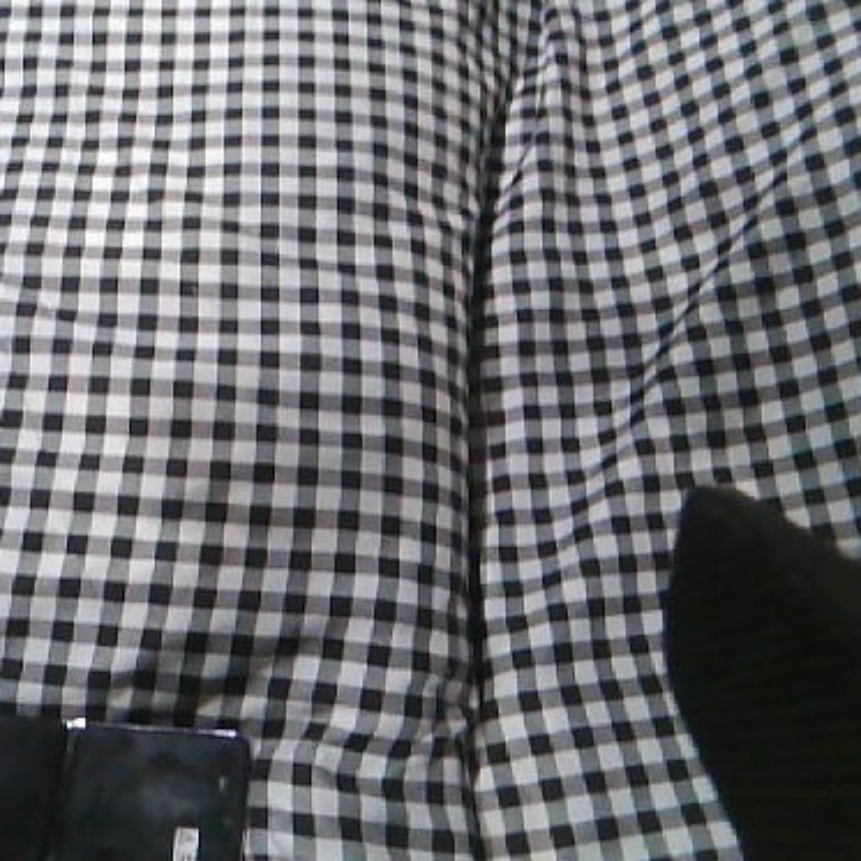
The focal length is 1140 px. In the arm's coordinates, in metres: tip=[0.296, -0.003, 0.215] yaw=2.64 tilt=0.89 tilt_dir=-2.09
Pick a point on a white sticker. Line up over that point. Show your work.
White sticker: pixel (185, 843)
Where the gripper would land: (234, 854)
Gap right in the picture ≈ -0.022 m
Gap up in the picture ≈ 0.004 m
Picture right, in the arm's axes = (cos(yaw), sin(yaw)) = (cos(2.64), sin(2.64)) = (-0.877, 0.481)
Picture up, in the arm's axes = (-sin(yaw), cos(yaw)) = (-0.481, -0.877)
Move = gap right × picture right + gap up × picture up = -0.022 × (-0.877, 0.481) + 0.004 × (-0.481, -0.877) = (0.017, -0.014) m
New position = tip + move = (0.296, -0.003) + (0.017, -0.014) = (0.313, -0.017) m
Length of the move = √(0.017² + (-0.014)²) = 0.022 m
Lined up before moving (within 0.02 m)? 0.022 ≥ 0.02, so no
